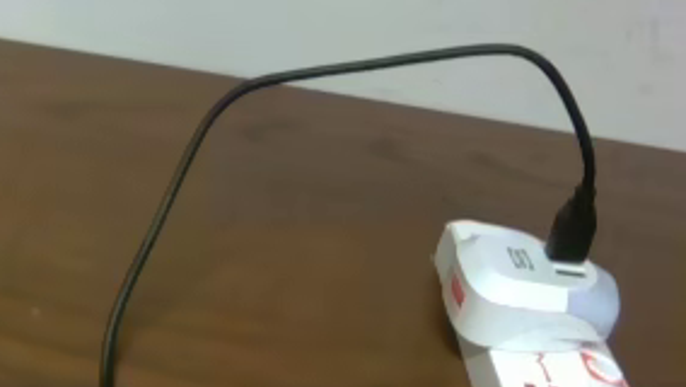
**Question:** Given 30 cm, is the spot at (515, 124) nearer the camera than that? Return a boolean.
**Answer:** False

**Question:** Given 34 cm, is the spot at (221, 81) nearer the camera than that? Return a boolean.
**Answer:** False

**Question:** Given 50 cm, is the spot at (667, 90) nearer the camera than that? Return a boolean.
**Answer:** False

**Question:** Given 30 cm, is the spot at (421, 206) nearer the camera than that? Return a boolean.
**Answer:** False

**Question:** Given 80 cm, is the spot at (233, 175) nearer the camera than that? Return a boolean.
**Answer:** True

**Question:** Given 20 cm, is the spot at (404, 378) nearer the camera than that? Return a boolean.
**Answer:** False

